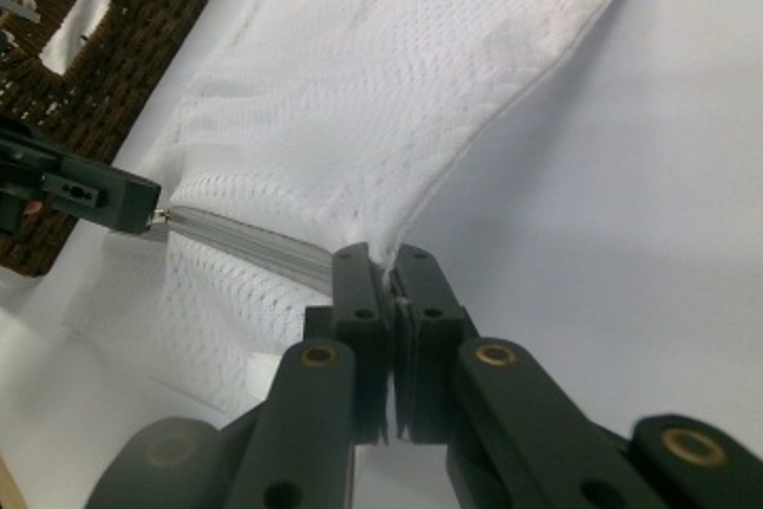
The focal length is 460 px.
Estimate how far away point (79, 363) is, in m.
0.275
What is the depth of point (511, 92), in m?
0.166
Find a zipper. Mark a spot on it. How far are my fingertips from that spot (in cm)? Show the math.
Where the fingertips would meet: pixel (374, 290), depth ≈ 11.2 cm
Zipper: pixel (251, 242), depth ≈ 19.0 cm
Forward = object depth - fingertip depth = 19.0 - 11.2 = 7.8 cm
Right of the fingertips ≈ -4.5 cm
Down from the fingertips ≈ -1.4 cm
Distance = √(forward² + right² + down²) = √(7.8² + (-4.5)² + (-1.4)²) = 9.1 cm
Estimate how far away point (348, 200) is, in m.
0.184
